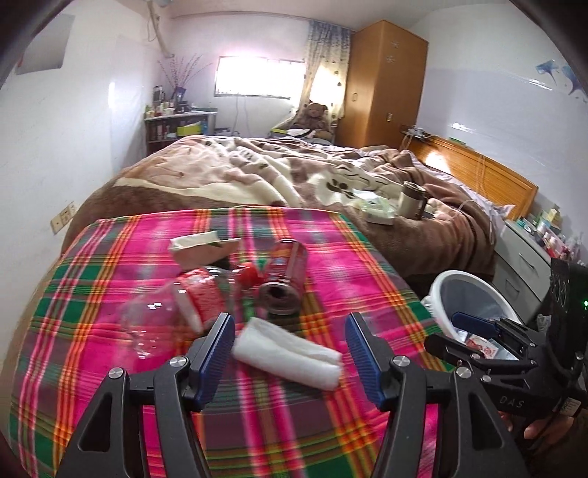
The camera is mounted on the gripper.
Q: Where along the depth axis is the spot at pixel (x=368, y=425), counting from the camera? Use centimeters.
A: About 15 centimeters.
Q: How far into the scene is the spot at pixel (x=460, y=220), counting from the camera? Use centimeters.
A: 73 centimeters, roughly.
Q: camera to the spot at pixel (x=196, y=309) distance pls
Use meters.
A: It's 0.18 meters away.
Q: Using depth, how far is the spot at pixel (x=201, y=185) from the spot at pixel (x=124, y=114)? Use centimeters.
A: Somewhere around 157 centimeters.
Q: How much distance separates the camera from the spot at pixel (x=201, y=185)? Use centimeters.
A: Looks like 64 centimeters.
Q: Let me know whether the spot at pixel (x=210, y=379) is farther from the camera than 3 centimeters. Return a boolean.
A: True
